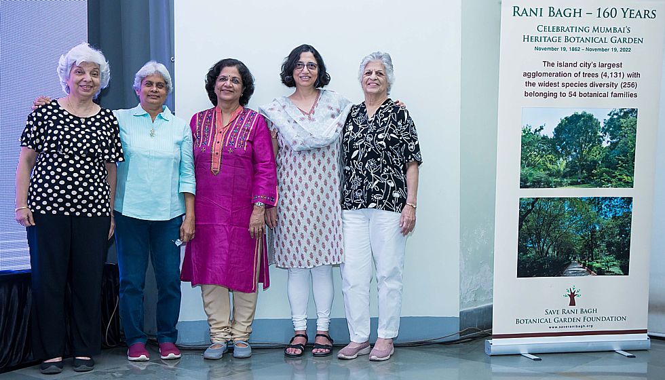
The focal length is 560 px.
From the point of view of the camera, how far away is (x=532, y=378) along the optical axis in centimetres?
268

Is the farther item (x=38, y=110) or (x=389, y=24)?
(x=389, y=24)

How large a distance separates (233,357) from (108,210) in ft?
3.40

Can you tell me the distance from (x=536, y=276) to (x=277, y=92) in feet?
5.97

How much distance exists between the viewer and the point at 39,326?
275 cm

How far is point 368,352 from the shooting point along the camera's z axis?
10.2 ft

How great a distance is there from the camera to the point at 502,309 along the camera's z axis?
3025 millimetres

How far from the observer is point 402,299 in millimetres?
3400

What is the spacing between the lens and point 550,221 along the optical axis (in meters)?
3.05

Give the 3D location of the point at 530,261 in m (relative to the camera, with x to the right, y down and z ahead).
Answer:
(1.08, 0.39, 3.05)

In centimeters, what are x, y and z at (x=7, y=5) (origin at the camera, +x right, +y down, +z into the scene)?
(-172, -98, 296)

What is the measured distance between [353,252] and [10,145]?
1.92 m

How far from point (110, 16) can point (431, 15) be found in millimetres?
2001

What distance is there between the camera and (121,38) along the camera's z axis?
357 cm

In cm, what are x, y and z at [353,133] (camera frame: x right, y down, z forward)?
(11, -30, 299)

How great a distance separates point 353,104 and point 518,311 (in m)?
1.47

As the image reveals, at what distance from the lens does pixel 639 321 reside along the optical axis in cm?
315

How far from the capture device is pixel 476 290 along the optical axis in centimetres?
351

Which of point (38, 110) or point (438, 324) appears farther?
point (438, 324)

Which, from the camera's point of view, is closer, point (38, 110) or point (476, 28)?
point (38, 110)

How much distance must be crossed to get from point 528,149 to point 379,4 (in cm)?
123
